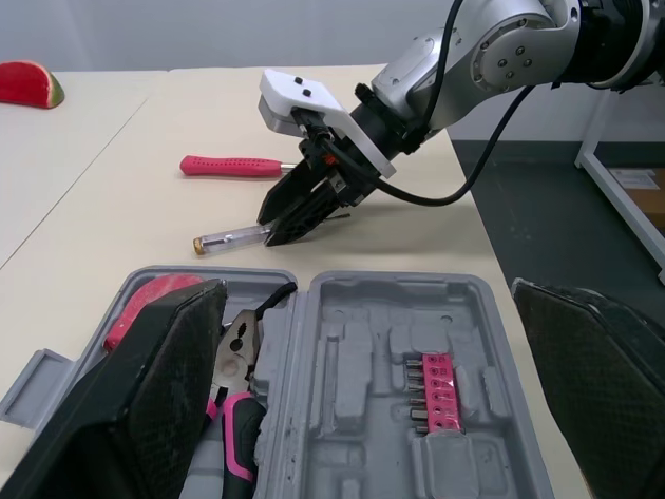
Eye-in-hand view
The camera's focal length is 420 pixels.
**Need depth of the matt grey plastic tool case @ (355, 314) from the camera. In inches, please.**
10.7in.

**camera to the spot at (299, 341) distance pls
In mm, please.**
240mm.

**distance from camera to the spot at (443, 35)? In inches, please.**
10.3in.

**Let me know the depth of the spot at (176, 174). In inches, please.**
16.6in.

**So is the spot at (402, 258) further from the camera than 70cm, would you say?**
No.

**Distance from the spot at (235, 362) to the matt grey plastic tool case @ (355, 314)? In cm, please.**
8.1cm.

